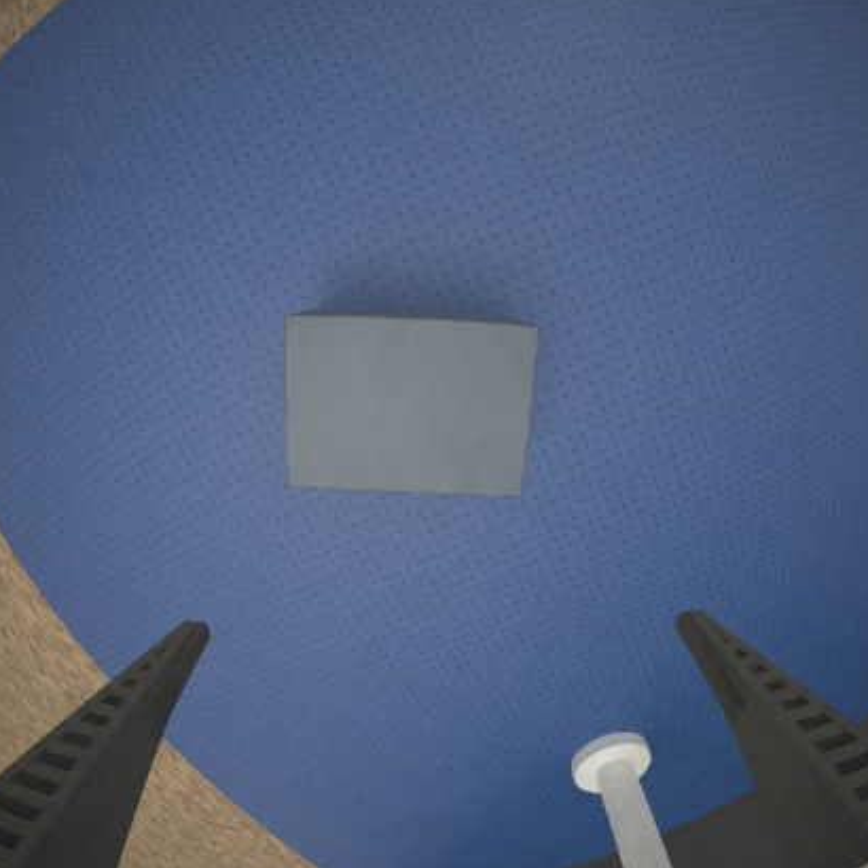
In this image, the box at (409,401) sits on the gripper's left.
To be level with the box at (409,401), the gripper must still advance 18.1 cm.
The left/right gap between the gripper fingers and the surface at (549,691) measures 10.3 cm to the right.
